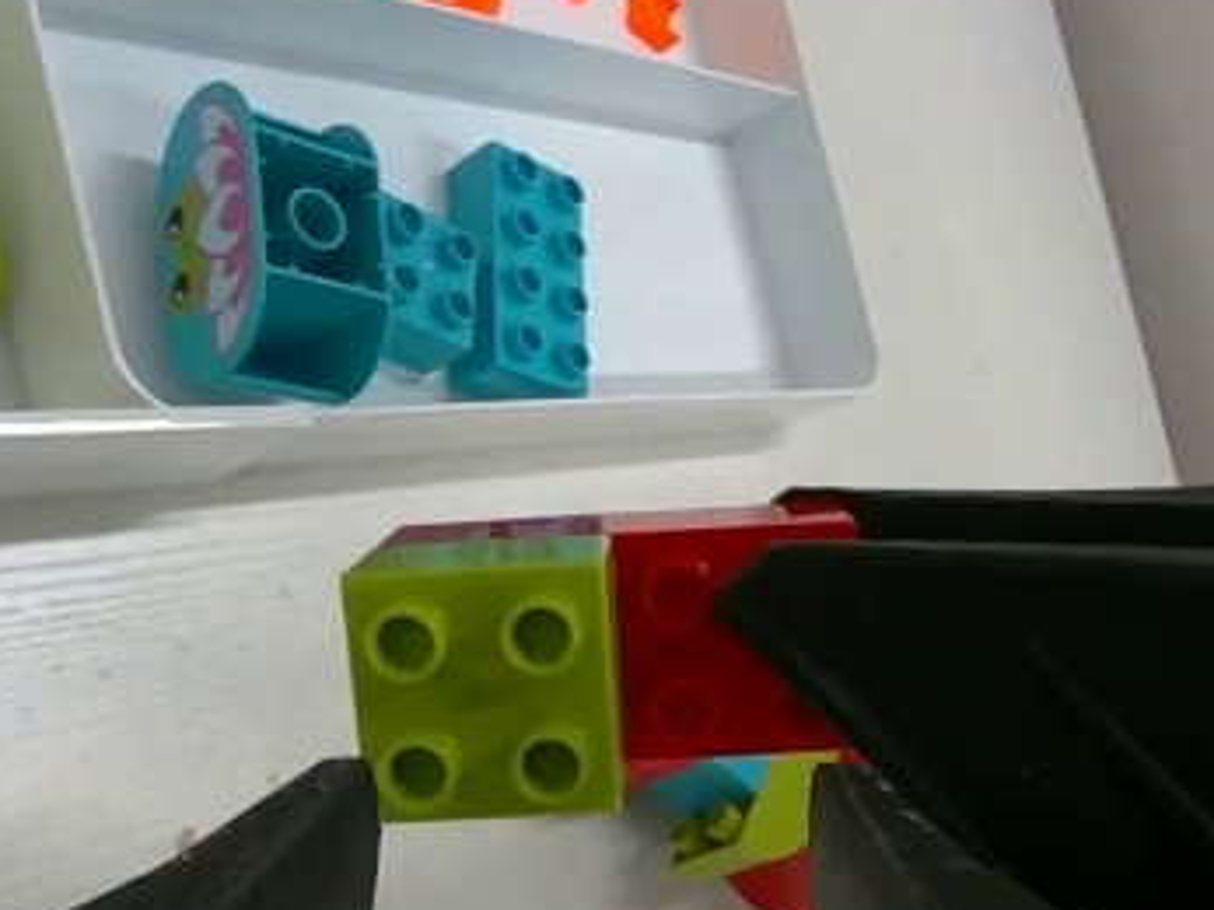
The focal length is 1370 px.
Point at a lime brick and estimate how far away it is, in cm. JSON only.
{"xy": [484, 656], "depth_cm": 15.8}
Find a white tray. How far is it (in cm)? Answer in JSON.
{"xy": [250, 12], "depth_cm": 30.8}
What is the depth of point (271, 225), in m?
0.275
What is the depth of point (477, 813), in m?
0.162
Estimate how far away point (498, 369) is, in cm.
33.8
